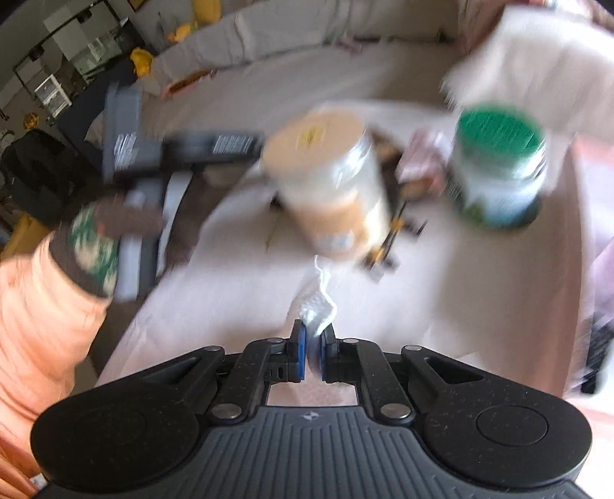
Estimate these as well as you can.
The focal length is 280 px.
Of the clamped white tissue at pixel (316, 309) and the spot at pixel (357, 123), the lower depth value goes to the clamped white tissue at pixel (316, 309).
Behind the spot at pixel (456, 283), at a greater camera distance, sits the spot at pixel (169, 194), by 35 mm.
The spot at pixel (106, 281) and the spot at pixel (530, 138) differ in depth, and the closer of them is the spot at pixel (530, 138).
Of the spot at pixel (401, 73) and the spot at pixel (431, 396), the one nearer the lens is the spot at pixel (431, 396).
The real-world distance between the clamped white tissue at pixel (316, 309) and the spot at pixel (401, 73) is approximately 614 mm.
